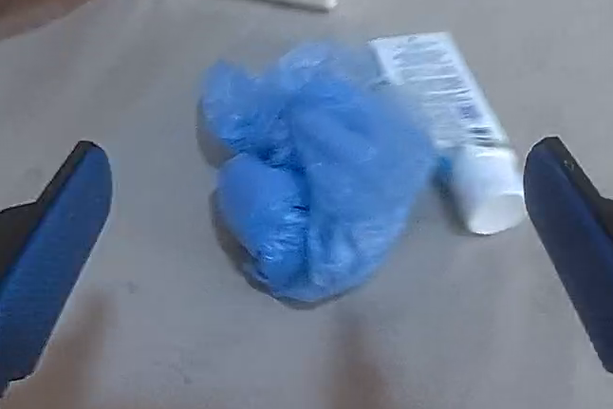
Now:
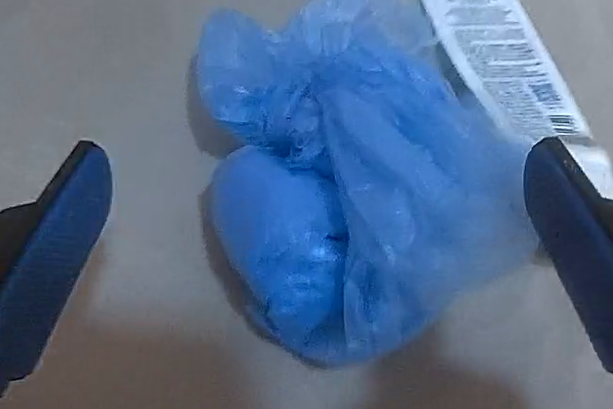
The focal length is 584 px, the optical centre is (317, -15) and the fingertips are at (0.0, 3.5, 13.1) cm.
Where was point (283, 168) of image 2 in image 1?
[266, 165]
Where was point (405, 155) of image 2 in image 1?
[354, 149]
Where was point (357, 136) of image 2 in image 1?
[317, 137]
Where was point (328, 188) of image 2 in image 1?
[298, 176]
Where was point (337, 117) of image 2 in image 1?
[301, 125]
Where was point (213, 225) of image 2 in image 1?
[219, 212]
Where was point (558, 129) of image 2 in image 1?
[478, 138]
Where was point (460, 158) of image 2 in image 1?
[398, 152]
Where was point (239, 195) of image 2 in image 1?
[234, 185]
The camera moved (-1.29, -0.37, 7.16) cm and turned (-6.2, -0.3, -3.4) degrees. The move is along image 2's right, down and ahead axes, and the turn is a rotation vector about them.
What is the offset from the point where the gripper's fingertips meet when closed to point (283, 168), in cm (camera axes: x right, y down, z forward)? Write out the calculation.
Same point in image 1: (266, 165)
Lens distortion: small
With the camera's turn undone = (266, 165) rotated by (6.2, 0.3, 3.4) degrees = (262, 95)
Parallax in y = 95 - 168 = -73 px
Pixels from centre = 95 - (-15) = 110 px
Depth = (focal length * move down - pixels from centre * move ahead) / parallax = (584 * (-0.37) - 110 * 7.16) / (-73) = (-216.08 - 787.6) / (-73) = -1003.68 / (-73) = 13.7 cm
Right of the camera = (x - centre x) * depth / focal length = (283 - 317) * 13.7 / 584 = -0.8 cm
Down from the camera = (y - centre y) * depth / focal length = (168 - (-15)) * 13.7 / 584 = 4.3 cm
Offset = (right, down, depth) - fingertips = (-0.8, 4.3, 13.7) - (0.0, 3.5, 13.1) = (-0.8, 0.8, 0.6) cm
If I closed now, would that point be between the fingertips? maybe
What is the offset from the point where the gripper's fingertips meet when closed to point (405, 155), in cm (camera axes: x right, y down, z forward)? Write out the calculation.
Same point in image 1: (354, 149)
Lens distortion: small
With the camera's turn undone = (354, 149) rotated by (6.2, 0.3, 3.4) degrees = (348, 85)
Parallax in y = 85 - 155 = -70 px
Pixels from centre = 85 - (-15) = 100 px
Depth = (focal length * move down - pixels from centre * move ahead) / parallax = (584 * (-0.37) - 100 * 7.16) / (-70) = (-216.08 - 716) / (-70) = -932.08 / (-70) = 13.3 cm
Right of the camera: about 2.1 cm
Down from the camera: about 4.0 cm
Offset = (right, down, depth) - fingertips = (2.1, 4.0, 13.3) - (0.0, 3.5, 13.1) = (2.1, 0.5, 0.2) cm
If I closed now, would that point be between the fingertips? maybe
